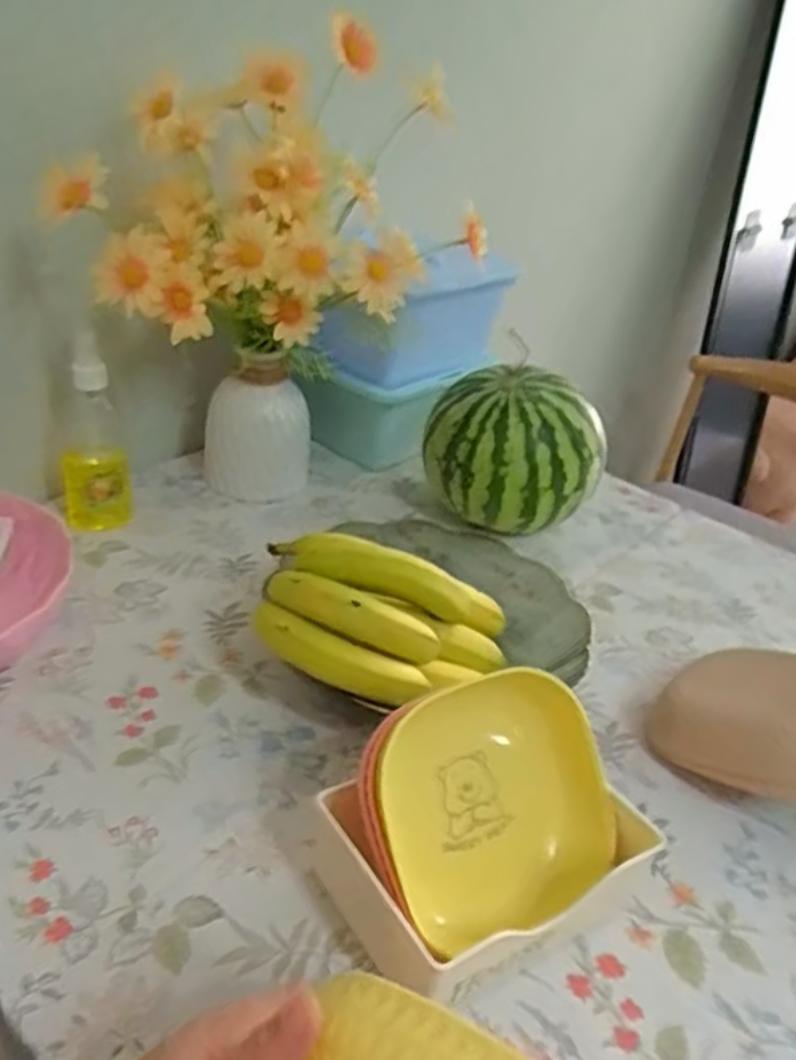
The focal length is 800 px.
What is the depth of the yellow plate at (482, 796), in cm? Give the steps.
Edge pixels: (453, 687), (534, 928)
True span ≈ 14.1 cm
Span in pixels = √((534 − 453)² + (928 − 687)²) = 254 px
Distance = focal length × true span ÷ span in pixels = 800 × 14.1 ÷ 254 = 44.4 cm
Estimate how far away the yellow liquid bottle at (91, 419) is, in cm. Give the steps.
Edge pixels: (81, 332), (98, 532)
True span ≈ 18.1 cm
Span in pixels = √((98 − 81)² + (532 − 332)²) = 201 px
Distance = focal length × true span ÷ span in pixels = 800 × 18.1 ÷ 201 = 72.0 cm
